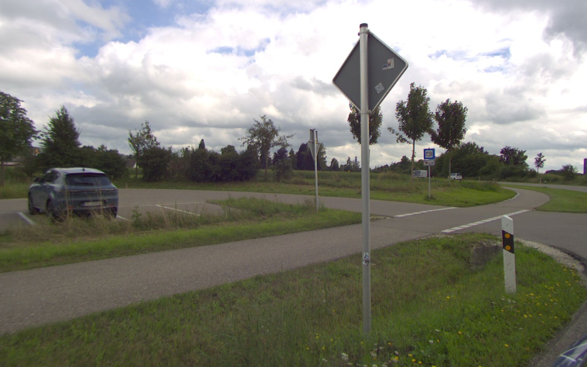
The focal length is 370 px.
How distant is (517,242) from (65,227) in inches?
433

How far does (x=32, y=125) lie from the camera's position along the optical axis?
20.7 m

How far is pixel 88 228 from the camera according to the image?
9.48 m

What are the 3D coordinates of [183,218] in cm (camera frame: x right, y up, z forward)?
(-340, -104, 1128)

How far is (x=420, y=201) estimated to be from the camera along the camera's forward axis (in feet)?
67.3

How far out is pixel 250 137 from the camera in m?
30.0

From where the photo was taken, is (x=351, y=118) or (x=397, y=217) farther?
(x=351, y=118)

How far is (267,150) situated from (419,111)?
12.1 meters

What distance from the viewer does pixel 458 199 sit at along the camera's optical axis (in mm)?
21834

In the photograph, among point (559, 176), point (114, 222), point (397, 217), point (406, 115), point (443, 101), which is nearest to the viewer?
point (114, 222)

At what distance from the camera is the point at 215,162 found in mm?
30077

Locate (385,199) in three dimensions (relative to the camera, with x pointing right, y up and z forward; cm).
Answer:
(520, -86, 2109)

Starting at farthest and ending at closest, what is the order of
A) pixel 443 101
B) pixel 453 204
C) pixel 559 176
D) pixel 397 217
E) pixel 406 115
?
pixel 559 176 → pixel 443 101 → pixel 406 115 → pixel 453 204 → pixel 397 217

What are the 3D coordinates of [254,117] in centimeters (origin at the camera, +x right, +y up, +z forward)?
(-314, 508, 2951)

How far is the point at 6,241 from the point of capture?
8.16m

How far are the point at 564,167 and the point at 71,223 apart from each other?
87439 mm

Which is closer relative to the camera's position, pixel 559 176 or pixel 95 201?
pixel 95 201

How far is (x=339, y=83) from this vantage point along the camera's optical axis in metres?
3.82

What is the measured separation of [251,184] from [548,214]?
1912cm

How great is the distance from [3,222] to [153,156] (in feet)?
64.4

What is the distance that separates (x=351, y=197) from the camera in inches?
860

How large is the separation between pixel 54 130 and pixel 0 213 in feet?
68.6
